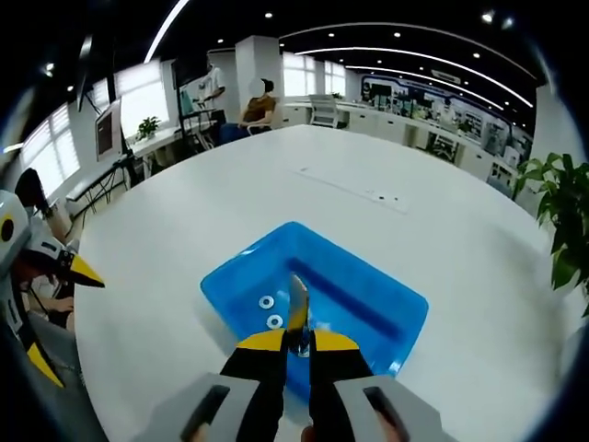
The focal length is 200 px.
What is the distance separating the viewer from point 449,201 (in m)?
0.356

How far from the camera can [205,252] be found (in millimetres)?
254

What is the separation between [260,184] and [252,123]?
179.3cm

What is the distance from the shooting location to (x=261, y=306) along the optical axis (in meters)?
0.186

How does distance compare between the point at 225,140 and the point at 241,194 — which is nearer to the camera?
the point at 241,194

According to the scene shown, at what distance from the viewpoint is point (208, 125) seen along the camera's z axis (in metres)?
1.694

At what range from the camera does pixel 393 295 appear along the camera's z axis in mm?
152

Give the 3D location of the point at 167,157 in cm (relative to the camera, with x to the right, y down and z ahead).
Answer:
(-182.5, -108.2, 215.9)

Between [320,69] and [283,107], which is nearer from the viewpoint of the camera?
[283,107]

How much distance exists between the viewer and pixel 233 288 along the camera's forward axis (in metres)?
0.182

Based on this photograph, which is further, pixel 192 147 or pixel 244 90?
pixel 244 90

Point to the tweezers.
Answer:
(296,309)

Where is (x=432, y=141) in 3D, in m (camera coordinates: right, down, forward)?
(2.751, -1.877, 2.932)

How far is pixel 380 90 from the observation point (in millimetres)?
3133

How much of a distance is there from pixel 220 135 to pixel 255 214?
1.946 meters

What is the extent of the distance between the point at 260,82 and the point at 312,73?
11.312 ft

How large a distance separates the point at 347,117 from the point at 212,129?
172.6cm

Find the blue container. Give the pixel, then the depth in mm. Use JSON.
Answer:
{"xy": [368, 304], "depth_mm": 177}

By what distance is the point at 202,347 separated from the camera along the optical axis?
0.154 meters
